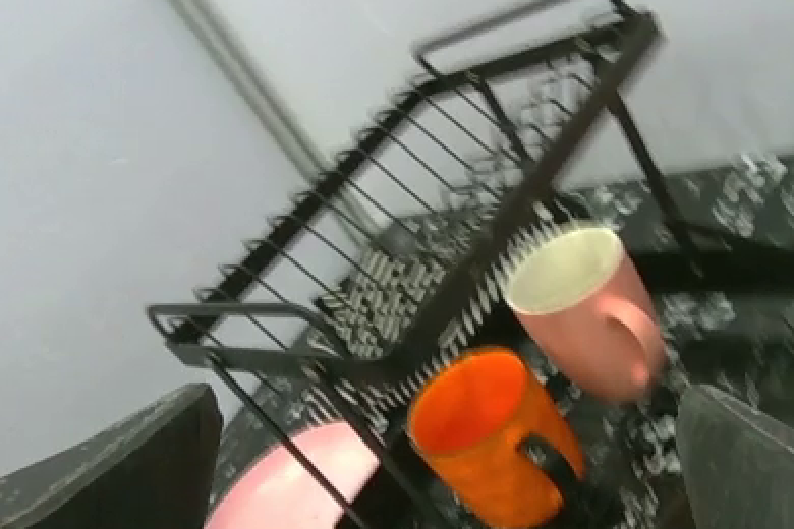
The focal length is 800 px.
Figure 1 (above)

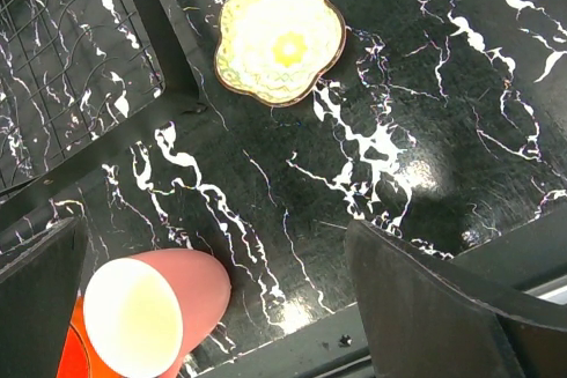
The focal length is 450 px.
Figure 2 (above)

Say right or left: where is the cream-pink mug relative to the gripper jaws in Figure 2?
left
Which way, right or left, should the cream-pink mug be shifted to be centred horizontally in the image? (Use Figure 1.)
left
